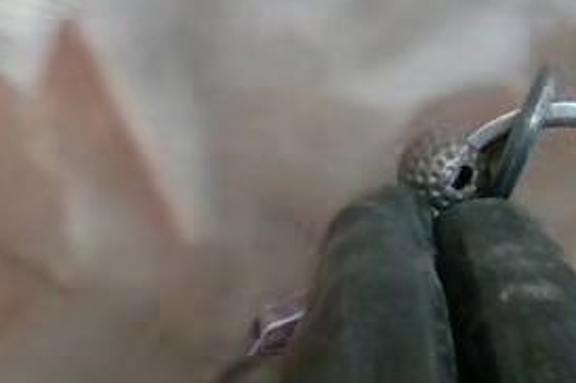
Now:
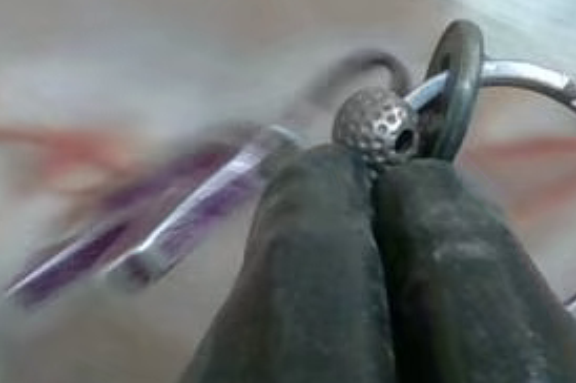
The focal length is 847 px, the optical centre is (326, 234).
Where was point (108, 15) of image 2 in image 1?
out of view
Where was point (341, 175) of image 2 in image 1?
on the gripper
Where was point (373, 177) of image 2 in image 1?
on the gripper
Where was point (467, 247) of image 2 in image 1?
on the gripper
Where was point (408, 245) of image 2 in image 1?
on the gripper
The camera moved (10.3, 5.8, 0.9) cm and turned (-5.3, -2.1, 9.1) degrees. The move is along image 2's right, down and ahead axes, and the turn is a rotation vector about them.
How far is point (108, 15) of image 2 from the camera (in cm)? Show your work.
In image 1: out of view, so can't triangulate
Estimated depth: about 15.6 cm
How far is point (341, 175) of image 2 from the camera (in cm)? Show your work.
In image 1: it moves with the camera, so can't triangulate
Estimated depth: about 9.2 cm
